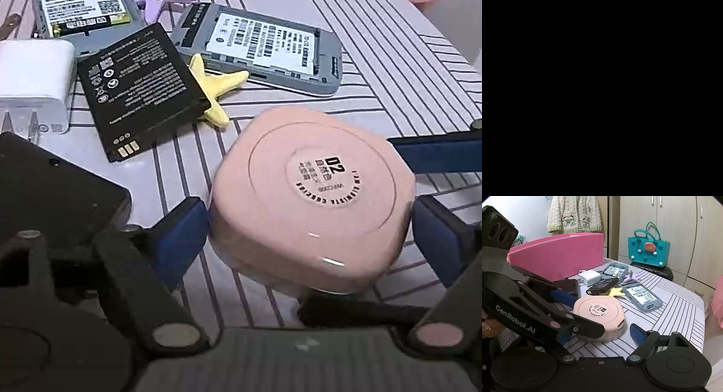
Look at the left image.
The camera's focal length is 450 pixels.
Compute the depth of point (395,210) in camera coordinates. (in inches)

Point (395,210) sits about 6.0 inches away.

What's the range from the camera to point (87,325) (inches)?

Roughly 2.6 inches from the viewpoint.

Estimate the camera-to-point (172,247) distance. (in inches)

Around 4.9 inches.

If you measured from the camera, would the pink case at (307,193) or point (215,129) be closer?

Going with the pink case at (307,193).

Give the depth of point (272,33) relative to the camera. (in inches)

Around 9.9 inches.

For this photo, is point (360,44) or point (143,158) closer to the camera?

That's point (143,158).

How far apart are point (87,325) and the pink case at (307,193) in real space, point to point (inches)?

Roughly 4.1 inches in a straight line.

